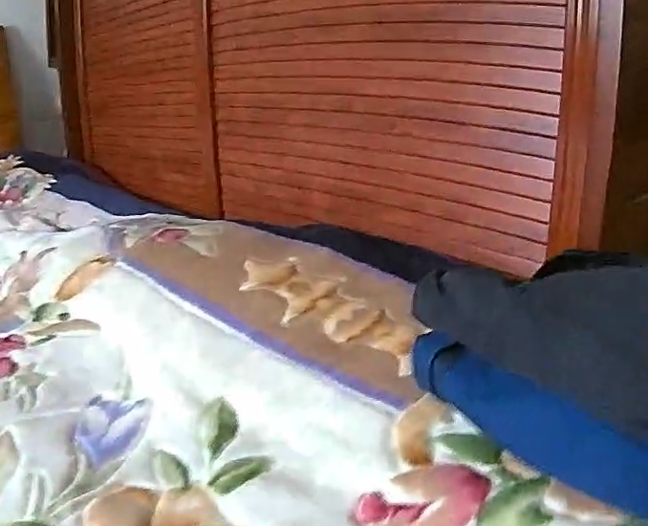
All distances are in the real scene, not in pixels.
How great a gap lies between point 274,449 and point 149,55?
3.045ft

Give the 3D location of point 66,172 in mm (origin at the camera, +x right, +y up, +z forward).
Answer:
(-630, 245, 1349)

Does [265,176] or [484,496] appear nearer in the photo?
[484,496]

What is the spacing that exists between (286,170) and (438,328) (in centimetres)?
51.3

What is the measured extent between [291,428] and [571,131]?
38.3 centimetres

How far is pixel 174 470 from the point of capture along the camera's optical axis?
0.418 meters

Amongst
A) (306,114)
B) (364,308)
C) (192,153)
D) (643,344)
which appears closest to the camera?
(643,344)

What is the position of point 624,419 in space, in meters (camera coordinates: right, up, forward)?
(0.162, -0.080, 0.281)

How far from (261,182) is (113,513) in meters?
0.633

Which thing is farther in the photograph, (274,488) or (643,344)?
(274,488)

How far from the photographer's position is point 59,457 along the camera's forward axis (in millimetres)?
435

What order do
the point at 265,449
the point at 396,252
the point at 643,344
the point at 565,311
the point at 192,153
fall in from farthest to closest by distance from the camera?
the point at 192,153 → the point at 396,252 → the point at 265,449 → the point at 565,311 → the point at 643,344

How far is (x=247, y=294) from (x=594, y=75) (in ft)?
1.302

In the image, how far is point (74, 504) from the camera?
386 millimetres

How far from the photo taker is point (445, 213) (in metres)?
0.686

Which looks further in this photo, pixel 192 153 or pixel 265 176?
pixel 192 153

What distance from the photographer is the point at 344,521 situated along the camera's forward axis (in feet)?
1.139

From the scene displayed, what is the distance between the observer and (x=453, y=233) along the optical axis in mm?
686

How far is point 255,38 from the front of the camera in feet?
2.790

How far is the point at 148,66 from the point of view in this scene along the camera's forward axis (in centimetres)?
110.5

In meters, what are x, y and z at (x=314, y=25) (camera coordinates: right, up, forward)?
(-0.021, 0.323, 0.755)

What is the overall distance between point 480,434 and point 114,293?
0.429m

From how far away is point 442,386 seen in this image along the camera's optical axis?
402mm
